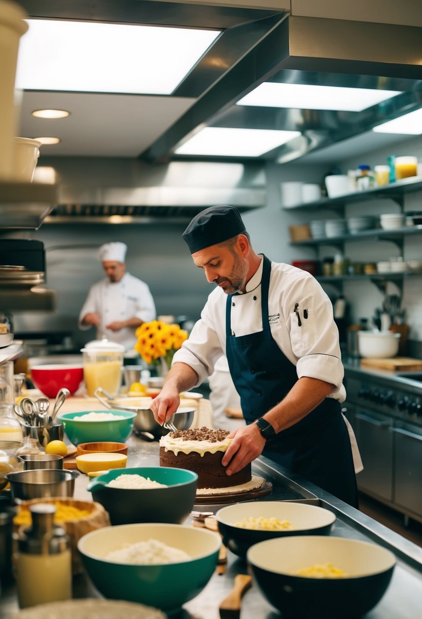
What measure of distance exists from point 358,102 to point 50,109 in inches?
70.8

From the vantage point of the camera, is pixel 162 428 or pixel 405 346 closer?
pixel 162 428

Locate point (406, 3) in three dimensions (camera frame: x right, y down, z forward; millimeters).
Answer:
(689, -1080, 2287)

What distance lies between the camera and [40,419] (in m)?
2.20

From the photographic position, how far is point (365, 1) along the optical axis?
7.35 feet

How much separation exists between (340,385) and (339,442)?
0.80 ft

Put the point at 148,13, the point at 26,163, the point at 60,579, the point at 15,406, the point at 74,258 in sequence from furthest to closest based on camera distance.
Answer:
the point at 74,258 > the point at 15,406 > the point at 148,13 > the point at 26,163 > the point at 60,579

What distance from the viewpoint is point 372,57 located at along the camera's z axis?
2252 millimetres

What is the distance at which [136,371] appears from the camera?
358 cm

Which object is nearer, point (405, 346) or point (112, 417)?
point (112, 417)

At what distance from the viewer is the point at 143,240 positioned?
6.83m

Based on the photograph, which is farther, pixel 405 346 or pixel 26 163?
pixel 405 346

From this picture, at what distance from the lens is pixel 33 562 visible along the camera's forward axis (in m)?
1.03

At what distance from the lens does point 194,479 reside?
1.41 metres

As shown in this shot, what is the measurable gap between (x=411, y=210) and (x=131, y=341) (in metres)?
2.84

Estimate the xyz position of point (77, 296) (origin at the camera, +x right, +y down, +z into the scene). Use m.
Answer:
(-1.37, -0.13, 6.65)

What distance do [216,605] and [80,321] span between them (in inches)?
215

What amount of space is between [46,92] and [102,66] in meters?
0.66

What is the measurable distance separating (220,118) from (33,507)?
2.45 metres

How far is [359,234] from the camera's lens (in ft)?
18.4

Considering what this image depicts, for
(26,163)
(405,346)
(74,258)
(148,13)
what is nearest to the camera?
(26,163)

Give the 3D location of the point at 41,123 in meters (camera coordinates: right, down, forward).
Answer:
(-1.09, -1.19, 4.16)

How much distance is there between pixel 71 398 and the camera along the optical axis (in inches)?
133
